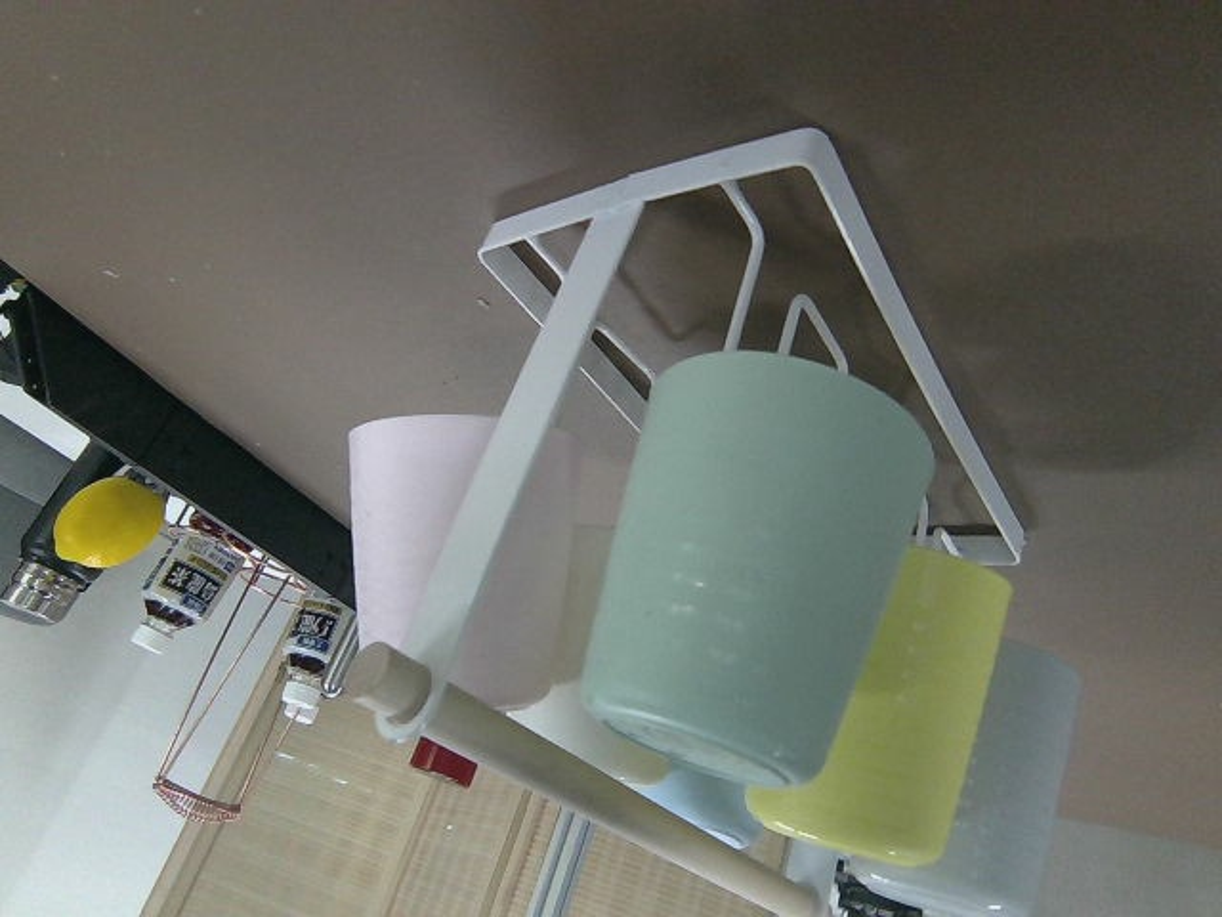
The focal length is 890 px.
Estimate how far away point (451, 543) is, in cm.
22.3
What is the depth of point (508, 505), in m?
0.218
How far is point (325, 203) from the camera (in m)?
0.342
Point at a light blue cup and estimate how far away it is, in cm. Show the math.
Pixel: (778, 482)
Edge pixels: (621, 517), (881, 612)
Apparent size = sqrt((881 - 621)^2 + (612 - 517)^2) = 277 px
Actual size ≈ 6.2 cm
Depth = focal length * actual size / apparent size = 890 * 6.2 / 277 = 19.9 cm
